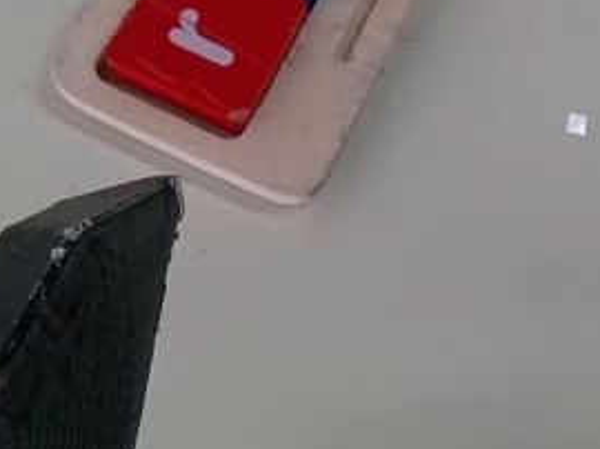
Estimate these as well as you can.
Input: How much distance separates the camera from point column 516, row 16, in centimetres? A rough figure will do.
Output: 18 centimetres
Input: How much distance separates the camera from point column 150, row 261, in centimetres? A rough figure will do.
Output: 9 centimetres
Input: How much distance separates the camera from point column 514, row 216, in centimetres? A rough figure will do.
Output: 17 centimetres
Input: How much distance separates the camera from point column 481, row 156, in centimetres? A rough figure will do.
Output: 18 centimetres
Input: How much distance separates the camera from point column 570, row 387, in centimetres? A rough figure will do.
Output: 17 centimetres
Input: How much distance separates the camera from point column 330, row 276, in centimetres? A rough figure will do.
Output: 17 centimetres
